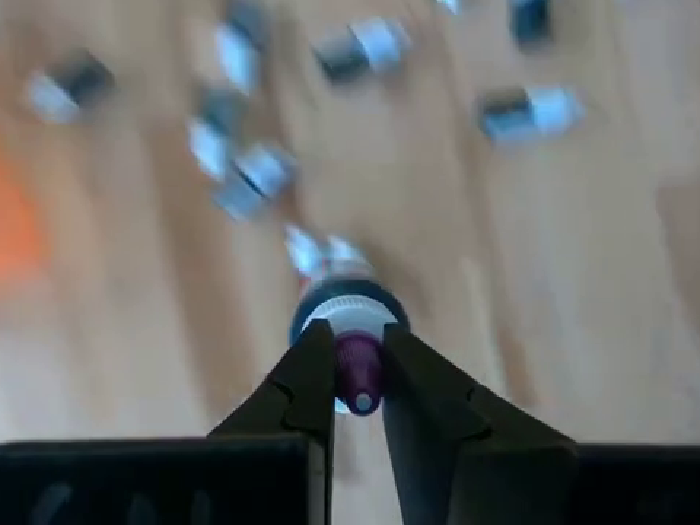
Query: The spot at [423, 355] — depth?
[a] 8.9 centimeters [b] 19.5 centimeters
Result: a
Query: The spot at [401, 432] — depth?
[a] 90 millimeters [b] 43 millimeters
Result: a
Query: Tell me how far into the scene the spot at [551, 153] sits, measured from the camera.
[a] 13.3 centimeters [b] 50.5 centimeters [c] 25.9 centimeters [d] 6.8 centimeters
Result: c
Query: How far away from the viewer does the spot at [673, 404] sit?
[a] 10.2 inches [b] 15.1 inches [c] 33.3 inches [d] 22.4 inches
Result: a
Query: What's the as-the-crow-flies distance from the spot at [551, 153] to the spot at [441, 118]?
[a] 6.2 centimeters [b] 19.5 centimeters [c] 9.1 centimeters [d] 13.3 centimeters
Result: a
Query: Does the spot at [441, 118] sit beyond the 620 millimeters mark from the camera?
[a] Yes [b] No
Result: b
